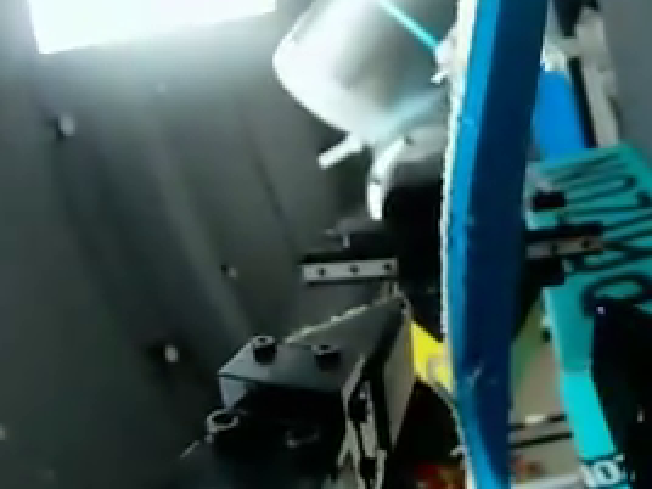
Prompt: the spot at (521, 115) or the spot at (271, 305) nearer to camera
Use a full sentence.
Response: Of the spot at (521, 115) and the spot at (271, 305), the lower depth value goes to the spot at (521, 115).

Prompt: Which is the closer of the two, the spot at (293, 59) or the spot at (152, 220)? Use a full sentence.
Response: Comparing how far the spot at (293, 59) and the spot at (152, 220) are from the camera, the nearer is the spot at (293, 59).

Prompt: distance from the spot at (293, 59) to the spot at (645, 83), in feet? Use a full sentence.
Response: The 3D distance between the spot at (293, 59) and the spot at (645, 83) comes to 1.2 feet.

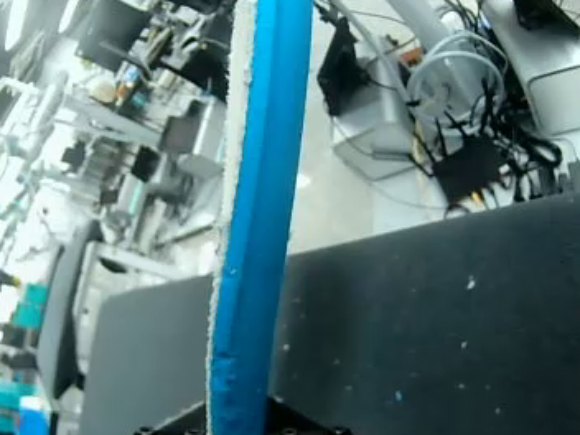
Prompt: the spot at (180, 315) or the spot at (287, 394) nearer to camera
Use a full sentence.
Response: Of the spot at (180, 315) and the spot at (287, 394), the lower depth value goes to the spot at (287, 394).

Prompt: Which is the closer of the two, the spot at (493, 252) or the spot at (0, 139)? Use a full sentence.
Response: Comparing how far the spot at (493, 252) and the spot at (0, 139) are from the camera, the nearer is the spot at (493, 252).

Prompt: distance from the spot at (185, 74) to the spot at (493, 252), in feet? Use a full sentence.
Response: The 3D distance between the spot at (185, 74) and the spot at (493, 252) comes to 6.9 feet.

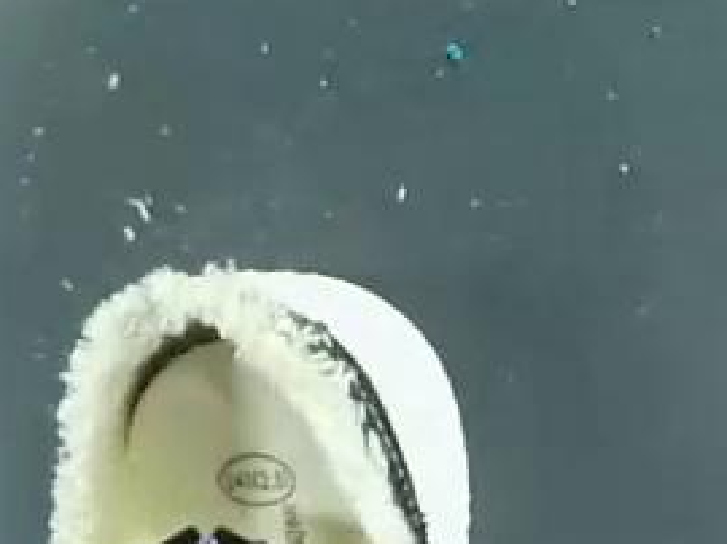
Prompt: Which is the closer of the two, the spot at (634, 340) or the spot at (254, 351)? Use a full sentence.
Response: Comparing how far the spot at (634, 340) and the spot at (254, 351) are from the camera, the nearer is the spot at (254, 351).

Prompt: distance from the spot at (507, 216) to the spot at (286, 316), in feet? Use a full sentence.
Response: The 3D distance between the spot at (507, 216) and the spot at (286, 316) comes to 0.2 feet.

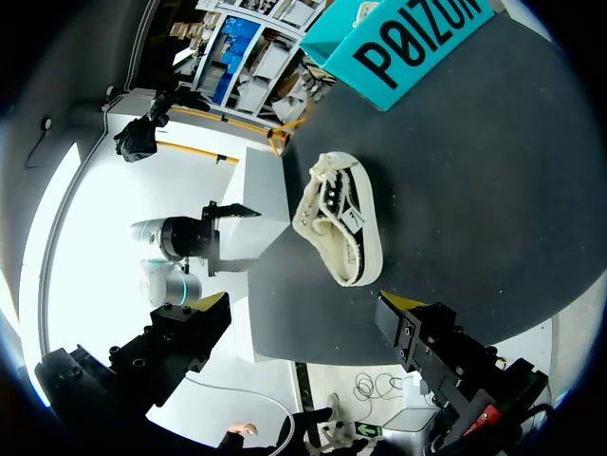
Prompt: Which is the closer of the two, the spot at (281, 177) or the spot at (374, 149)? Use a full sentence.
Response: Comparing how far the spot at (281, 177) and the spot at (374, 149) are from the camera, the nearer is the spot at (374, 149).

Prompt: distance from the spot at (458, 109) to the spot at (192, 156), in feet? Use a full sentence.
Response: The 3D distance between the spot at (458, 109) and the spot at (192, 156) comes to 7.6 feet.

